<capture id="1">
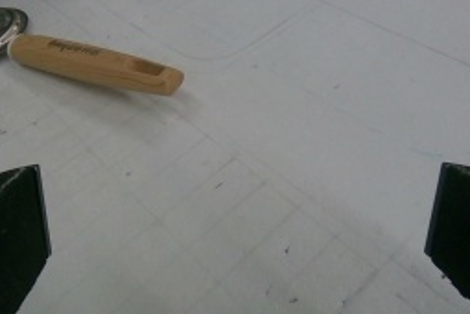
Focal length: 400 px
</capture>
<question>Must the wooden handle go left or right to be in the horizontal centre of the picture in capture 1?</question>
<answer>right</answer>
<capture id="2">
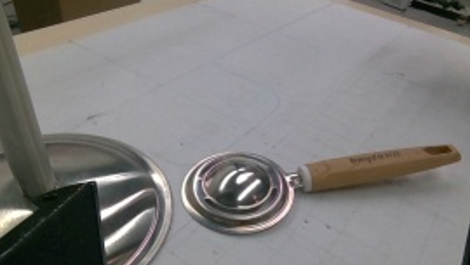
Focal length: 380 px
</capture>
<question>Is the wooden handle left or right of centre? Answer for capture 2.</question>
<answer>right</answer>
